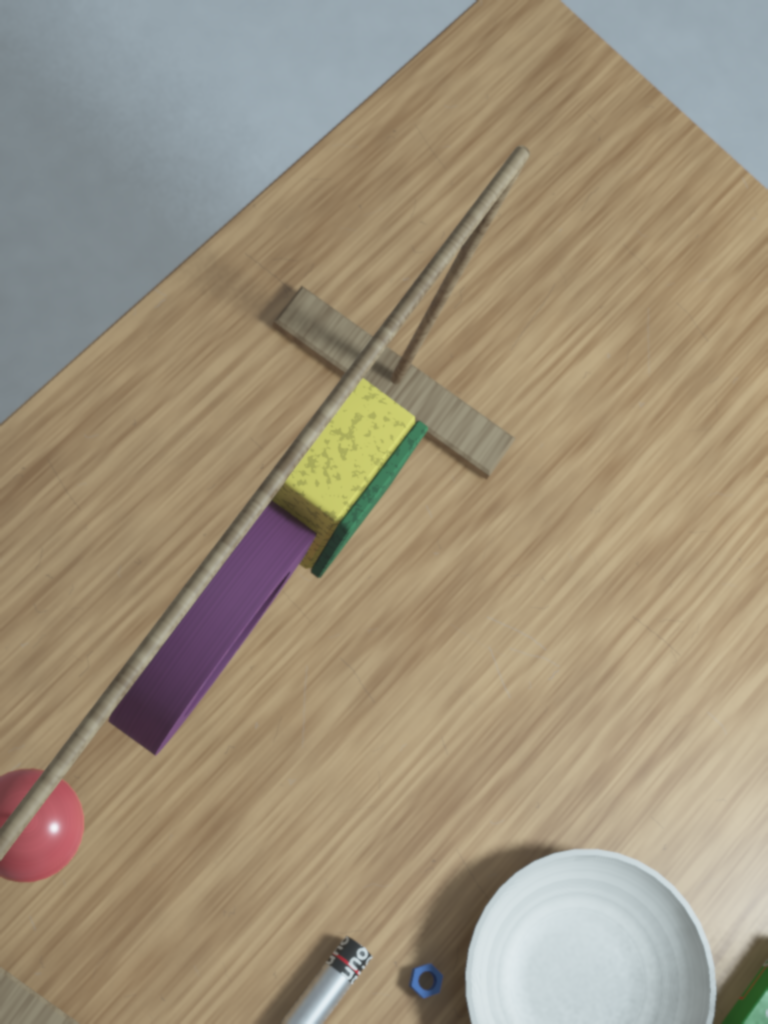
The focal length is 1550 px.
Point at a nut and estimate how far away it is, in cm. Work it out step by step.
Position in the image: (436, 981)
Edges: (422, 997), (429, 964)
Size in pixels = sqrt((429 - 422)**2 + (997 - 964)**2) = 34 px
Real size ~ 1.8 cm
Distance from the camera = focal length * real size / size in pixels = 1550 * 1.8 / 34 = 82.1 cm
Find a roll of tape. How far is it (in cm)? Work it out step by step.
Position in the image: (213, 629)
Edges: (132, 738), (296, 519)
Size in pixels = sqrt((296 - 132)**2 + (738 - 519)**2) = 274 px
Real size ~ 11.2 cm
Distance from the camera = focal length * real size / size in pixels = 1550 * 11.2 / 274 = 63.4 cm
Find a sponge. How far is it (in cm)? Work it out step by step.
Position in the image: (349, 471)
Edges: (306, 525), (397, 404)
Size in pixels = sqrt((397 - 306)**2 + (525 - 404)**2) = 151 px
Real size ~ 6.3 cm
Distance from the camera = focal length * real size / size in pixels = 1550 * 6.3 / 151 = 64.7 cm
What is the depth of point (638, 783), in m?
0.910
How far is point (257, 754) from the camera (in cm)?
87.2
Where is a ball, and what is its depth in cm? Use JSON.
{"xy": [43, 830], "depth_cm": 57.3}
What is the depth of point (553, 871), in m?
0.867
